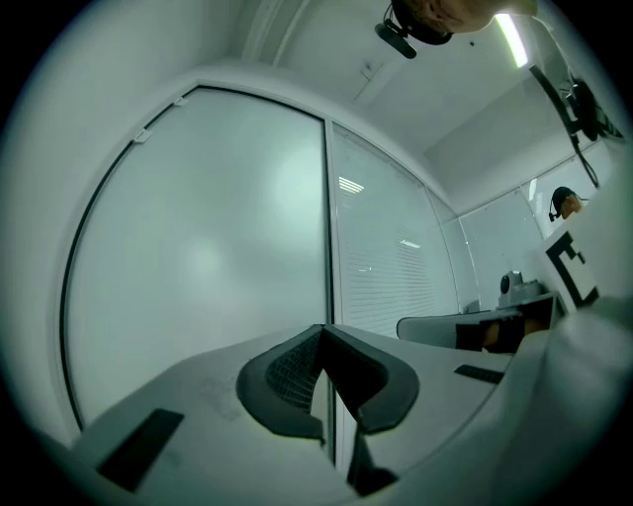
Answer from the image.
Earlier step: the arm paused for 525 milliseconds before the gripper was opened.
Which is farther away in this picture, the spot at (210, 154) or the spot at pixel (199, 238)?
Answer: the spot at (210, 154)
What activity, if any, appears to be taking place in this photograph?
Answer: No specific task is evident, as the dark gripper appears to be holding nothing.
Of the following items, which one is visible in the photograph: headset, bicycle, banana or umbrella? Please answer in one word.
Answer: Headset
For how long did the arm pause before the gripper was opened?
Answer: The arm paused for 525 milliseconds before the gripper was opened.
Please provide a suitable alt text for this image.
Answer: A fisheye view of a white room with large frosted panels, seen from behind a dark gripper.
